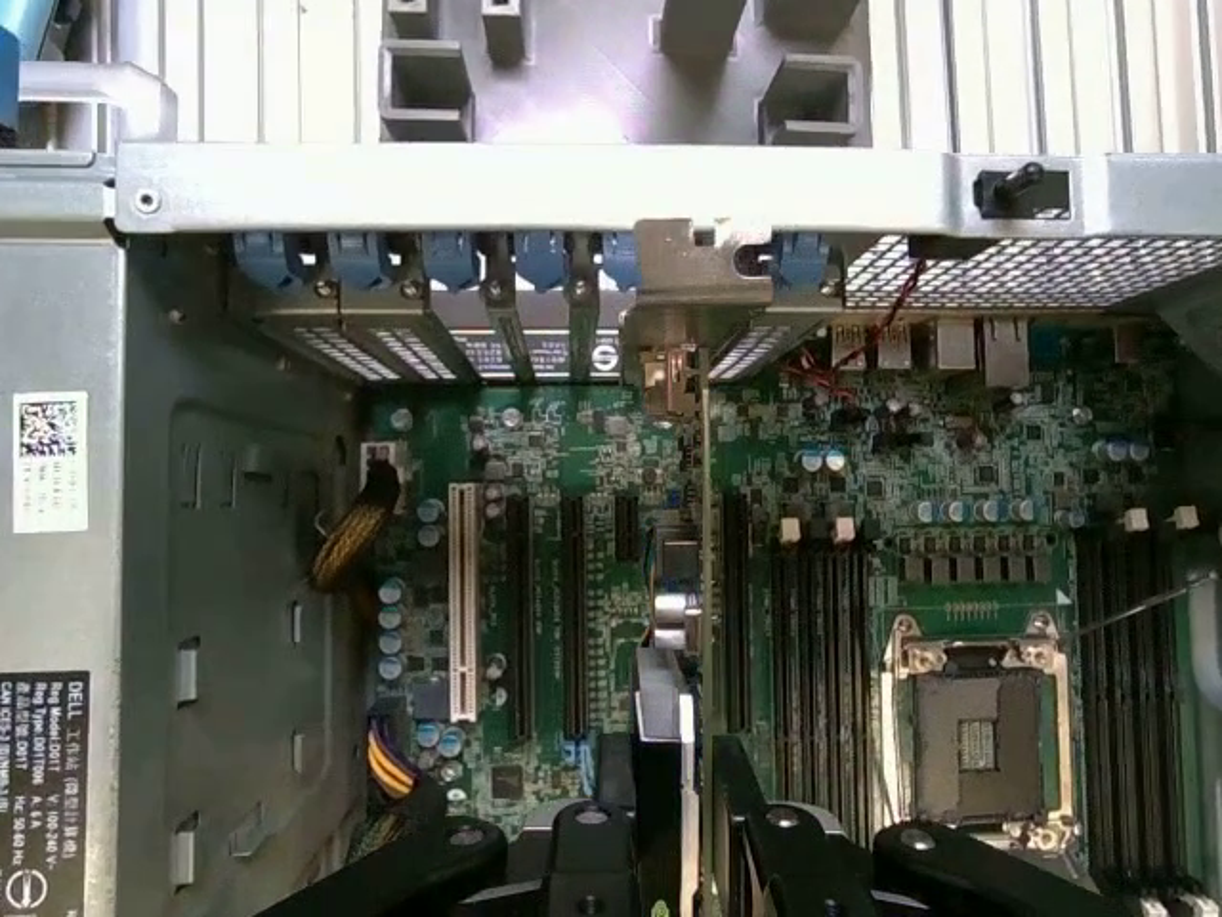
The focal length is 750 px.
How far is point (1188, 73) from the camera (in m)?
0.341
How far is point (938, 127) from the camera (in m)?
0.331
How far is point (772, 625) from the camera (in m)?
0.288
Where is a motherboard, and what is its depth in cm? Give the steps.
Location: (923, 530)
Opposite edges: (380, 599), (1138, 599)
Size in the image = 1138 − 380 = 758 px
Real size ≈ 29.4 cm
Distance from the camera = focal length × real size / size in the image = 750 × 29.4 / 758 = 29.1 cm
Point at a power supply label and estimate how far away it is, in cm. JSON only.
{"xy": [44, 705], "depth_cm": 13.4}
